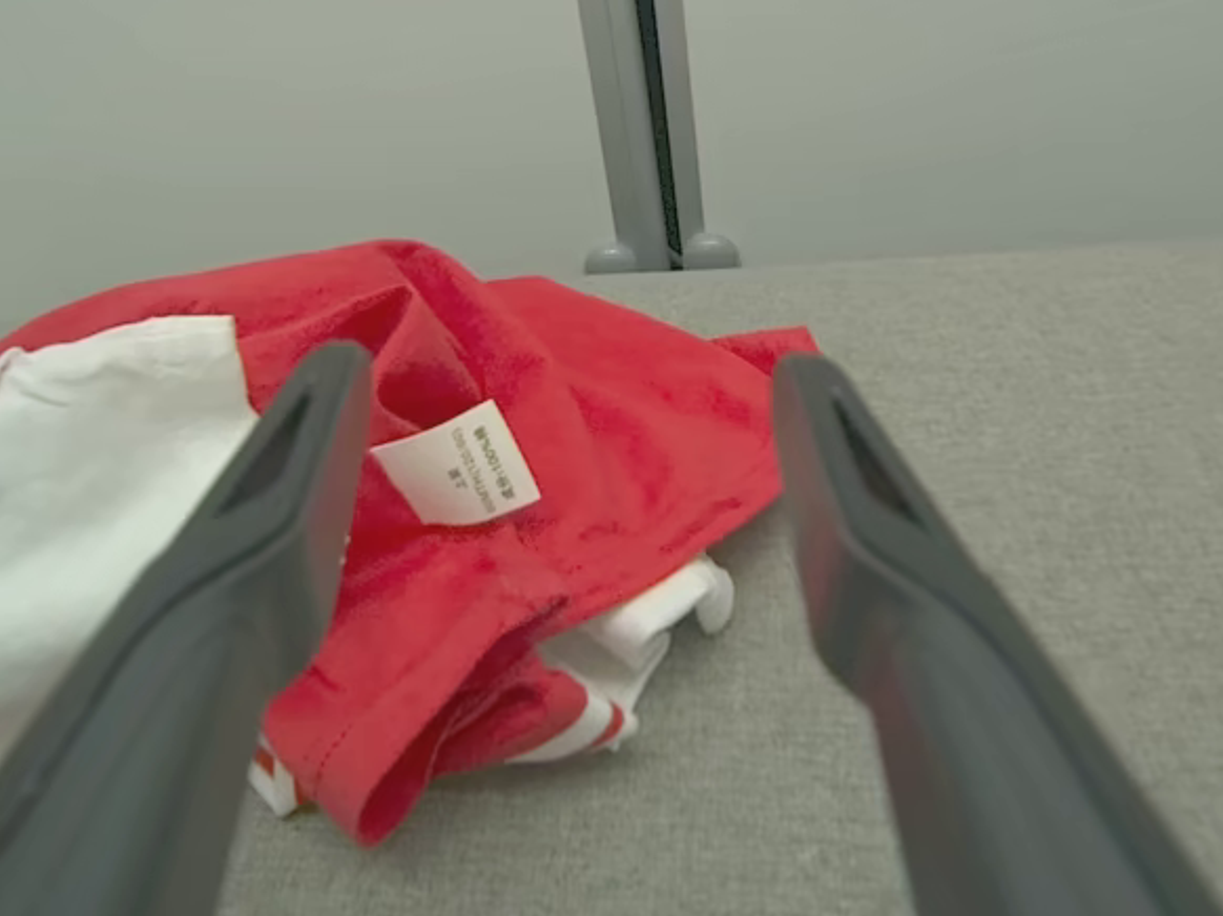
estimated width of the white care label: 27mm
